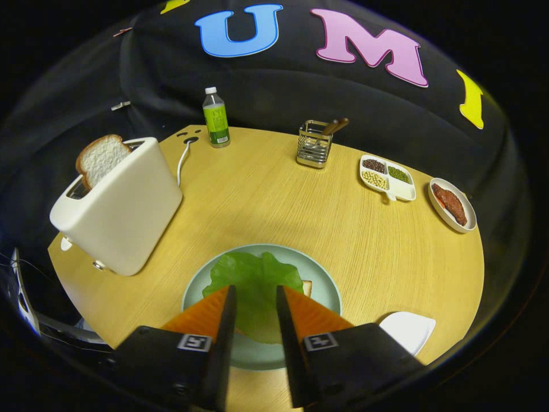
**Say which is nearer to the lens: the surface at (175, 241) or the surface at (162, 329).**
surface at (162, 329)

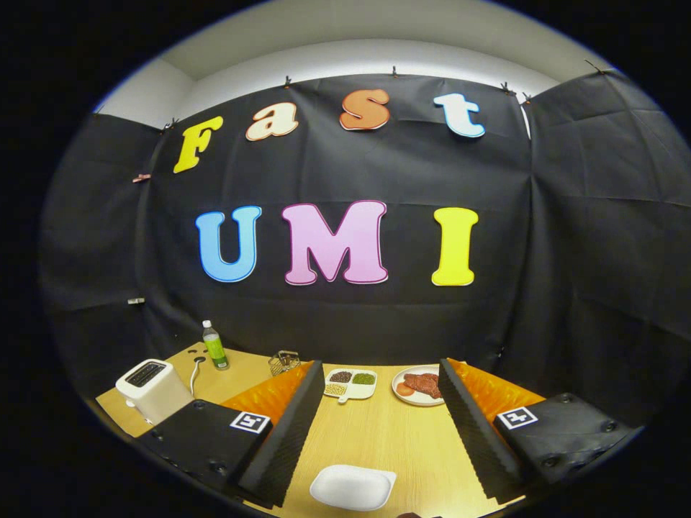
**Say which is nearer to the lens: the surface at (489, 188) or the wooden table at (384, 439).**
wooden table at (384, 439)

